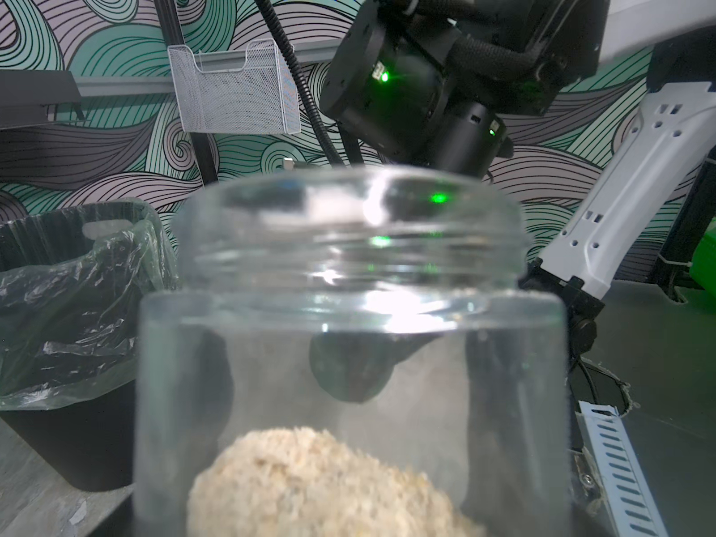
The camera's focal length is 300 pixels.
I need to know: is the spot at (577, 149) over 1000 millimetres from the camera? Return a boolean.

False

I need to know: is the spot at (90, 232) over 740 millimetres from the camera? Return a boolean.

False

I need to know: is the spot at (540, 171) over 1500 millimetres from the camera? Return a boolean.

False

